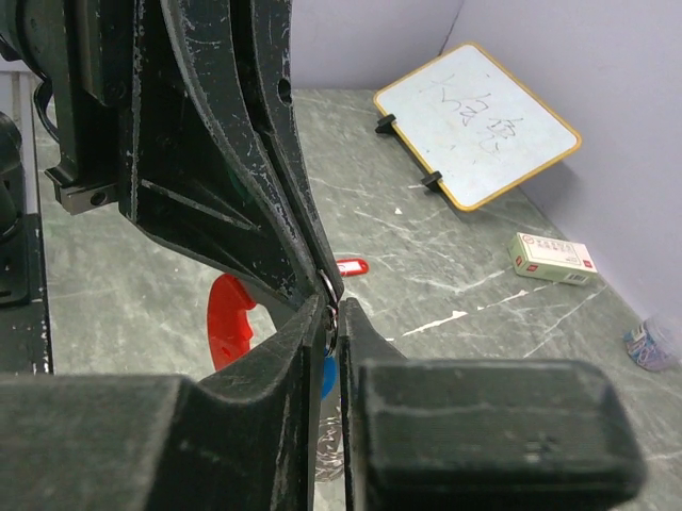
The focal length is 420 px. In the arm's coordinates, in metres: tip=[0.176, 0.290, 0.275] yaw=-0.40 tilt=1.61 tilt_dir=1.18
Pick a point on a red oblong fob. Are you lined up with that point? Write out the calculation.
Red oblong fob: pixel (228, 327)
Going straight down, the gripper lands at: (262, 481)
Gap right in the image ≈ -0.040 m
Gap up in the image ≈ 0.020 m
Image right, in the arm's axes = (cos(yaw), sin(yaw)) = (cos(-0.40), sin(-0.40)) = (0.921, -0.389)
Image up, in the arm's axes = (-sin(yaw), cos(yaw)) = (0.389, 0.921)
Move = gap right × image right + gap up × image up = -0.040 × (0.921, -0.389) + 0.020 × (0.389, 0.921) = (-0.029, 0.034) m
Goal = tip + move = (0.176, 0.290) + (-0.029, 0.034) = (0.147, 0.324) m
Length of the move = √((-0.029)² + 0.034²) = 0.045 m
Lined up (within 0.02 m)? 0.045 ≥ 0.02, so no
